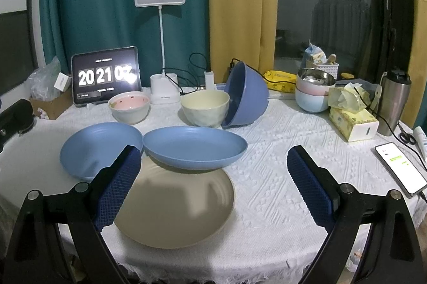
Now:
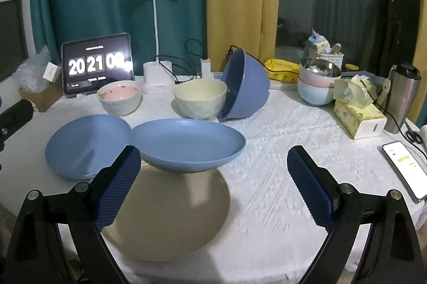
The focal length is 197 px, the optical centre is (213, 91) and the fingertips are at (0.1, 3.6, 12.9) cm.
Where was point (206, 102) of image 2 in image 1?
[210, 111]
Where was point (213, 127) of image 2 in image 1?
[217, 133]
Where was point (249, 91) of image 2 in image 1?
[250, 100]
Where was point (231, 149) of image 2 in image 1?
[234, 151]
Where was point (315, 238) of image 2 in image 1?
[312, 229]
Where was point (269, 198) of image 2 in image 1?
[269, 195]
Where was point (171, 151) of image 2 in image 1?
[180, 155]
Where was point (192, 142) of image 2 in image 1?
[198, 147]
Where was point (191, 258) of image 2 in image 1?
[199, 248]
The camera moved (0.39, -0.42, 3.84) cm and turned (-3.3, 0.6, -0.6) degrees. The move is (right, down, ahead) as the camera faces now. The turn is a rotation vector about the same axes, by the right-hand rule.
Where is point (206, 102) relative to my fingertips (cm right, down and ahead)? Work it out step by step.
Same point in image 1: (210, 111)
Lens distortion: small
Without the rotation = (210, 111) rotated by (3.3, -0.6, 0.6) degrees = (208, 100)
Parallax in x = 208 - 206 = 2 px, too small to triangulate
Estimated depth ≈ 39.0 cm
Right of the camera = (x - centre x) × depth / focal length = (206 - 213) × 39.0 / 197 = -1.4 cm
Down from the camera = (y - centre y) × depth / focal length = (102 - 91) × 39.0 / 197 = 2.2 cm
Offset = (right, down, depth) - fingertips = (-1.4, 2.2, 39.0) - (0.1, 3.6, 12.9) = (-1.5, -1.4, 26.1) cm
Between the fingers? no
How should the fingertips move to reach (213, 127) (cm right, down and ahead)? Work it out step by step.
Same point in image 1: (217, 133)
Lens distortion: small
Without the rotation = (217, 133) rotated by (3.3, -0.6, 0.6) degrees = (215, 121)
Parallax in y = 121 - 127 = -6 px, too small to triangulate
Estimated depth ≈ 38.5 cm
Right of the camera = (x - centre x) × depth / focal length = (213 - 213) × 38.5 / 197 = 0.0 cm
Down from the camera = (y - centre y) × depth / focal length = (127 - 91) × 38.5 / 197 = 7.0 cm
Offset = (right, down, depth) - fingertips = (0.0, 7.0, 38.5) - (0.1, 3.6, 12.9) = (-0.1, 3.4, 25.6) cm
Between the fingers? no
